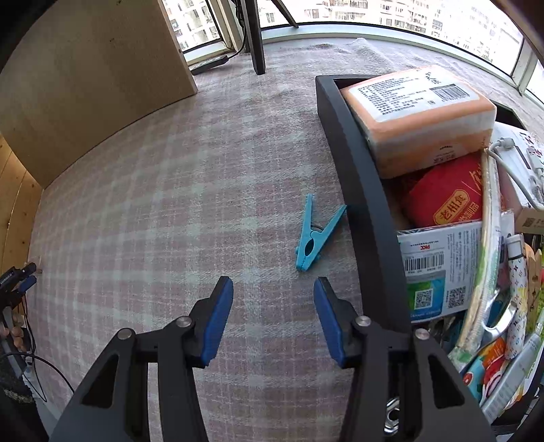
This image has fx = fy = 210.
Q1. In terms of depth, which comes first from the camera: the spot at (253, 67) or the spot at (314, 258)?
A1. spot at (314, 258)

Q2. In terms of depth, which comes first from the camera: the spot at (315, 334) or the spot at (431, 310)?
A2. spot at (431, 310)

Q3. In terms of depth, which comes first from the camera: the spot at (292, 285) or the spot at (218, 119)?
A3. spot at (292, 285)

Q4. Camera-to-spot at (339, 89) range in meters?
A4. 0.147

Q5. Using depth, how far is the spot at (315, 334) from the spot at (314, 258) in meters?
A5. 0.052

Q6. Next, the distance between the spot at (339, 89) and the spot at (253, 67). (in meters)
A6. 0.159

Q7. Please determine how far apart the spot at (431, 310) and the spot at (292, 285) are. (in meters)
A7. 0.094

